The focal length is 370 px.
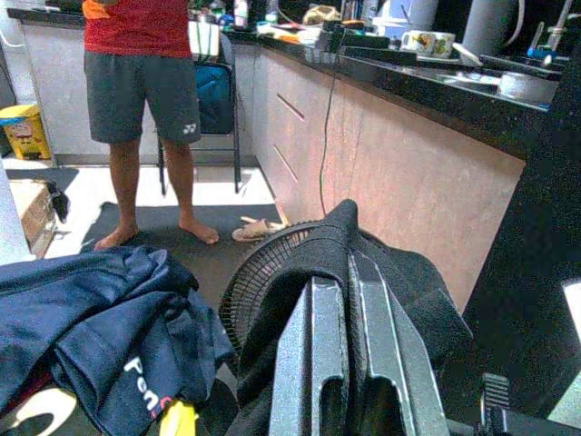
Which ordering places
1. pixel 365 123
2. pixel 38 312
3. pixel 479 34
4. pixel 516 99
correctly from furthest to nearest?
pixel 479 34, pixel 365 123, pixel 516 99, pixel 38 312

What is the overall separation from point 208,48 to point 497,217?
1.522 meters

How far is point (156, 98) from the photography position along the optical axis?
1.178 meters

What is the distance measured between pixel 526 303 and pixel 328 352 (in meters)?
0.434

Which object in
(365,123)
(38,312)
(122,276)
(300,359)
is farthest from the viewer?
(365,123)

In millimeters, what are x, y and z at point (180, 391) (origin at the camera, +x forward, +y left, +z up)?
(311, 96, -146)

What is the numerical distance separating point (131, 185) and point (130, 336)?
1.132 meters

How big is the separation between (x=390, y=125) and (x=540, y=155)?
1.360ft

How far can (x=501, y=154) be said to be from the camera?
512mm

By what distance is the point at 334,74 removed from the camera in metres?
1.025

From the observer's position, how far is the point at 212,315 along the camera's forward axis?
0.470m

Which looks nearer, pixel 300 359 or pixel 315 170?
pixel 300 359

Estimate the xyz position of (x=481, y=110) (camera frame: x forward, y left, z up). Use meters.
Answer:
(0.517, -0.261, 0.150)

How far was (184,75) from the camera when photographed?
3.891 ft

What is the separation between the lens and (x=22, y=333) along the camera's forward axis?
0.826 feet

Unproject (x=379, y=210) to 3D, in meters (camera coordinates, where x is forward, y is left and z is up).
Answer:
(0.833, -0.192, 0.016)

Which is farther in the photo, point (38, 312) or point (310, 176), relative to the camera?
point (310, 176)

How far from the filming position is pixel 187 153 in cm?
133.5

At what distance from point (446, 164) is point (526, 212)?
0.226m

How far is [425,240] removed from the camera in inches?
26.69

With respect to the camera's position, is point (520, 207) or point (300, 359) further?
point (520, 207)

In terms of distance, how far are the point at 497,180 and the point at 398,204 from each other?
252 millimetres

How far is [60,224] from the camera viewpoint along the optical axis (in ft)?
4.571
